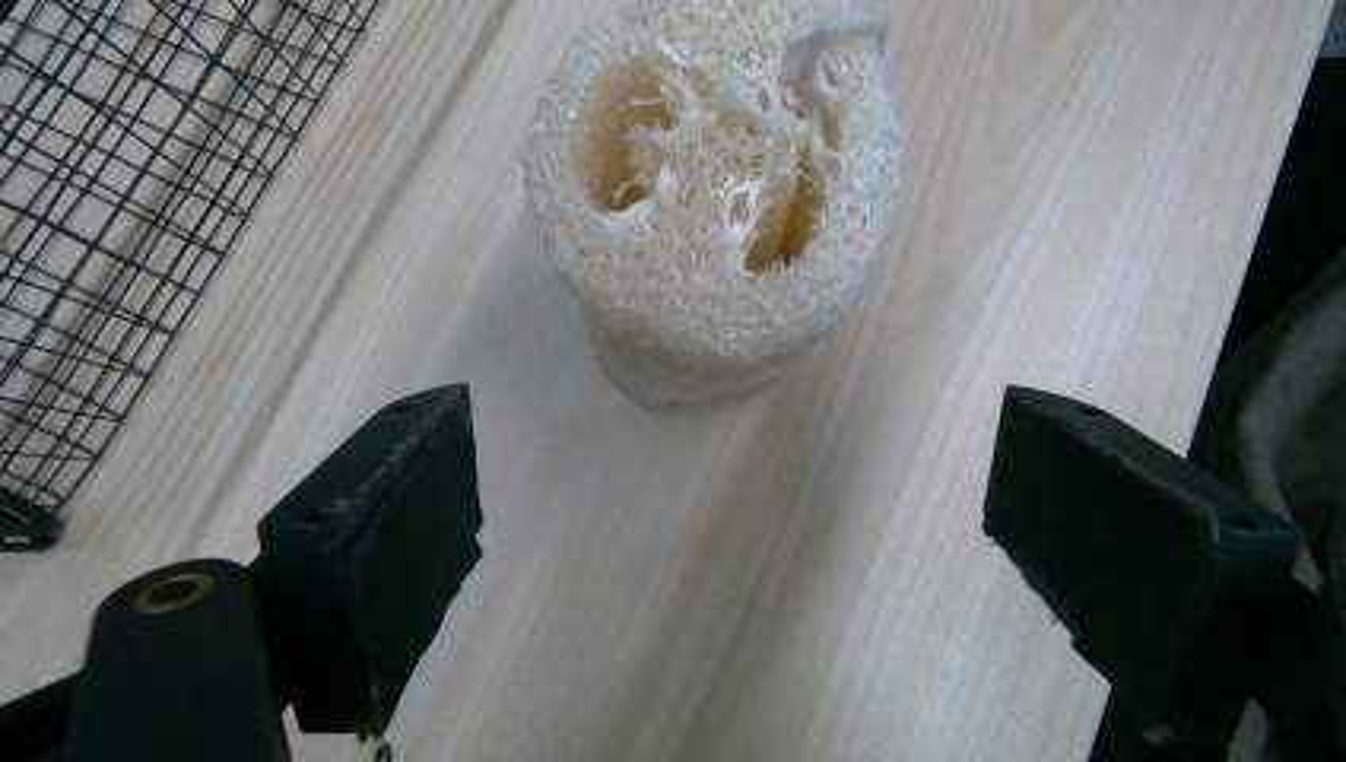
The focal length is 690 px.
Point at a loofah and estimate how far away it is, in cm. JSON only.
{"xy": [715, 182], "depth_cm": 10.7}
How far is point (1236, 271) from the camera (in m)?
0.18
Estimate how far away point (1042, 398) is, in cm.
9.3
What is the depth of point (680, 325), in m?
0.11
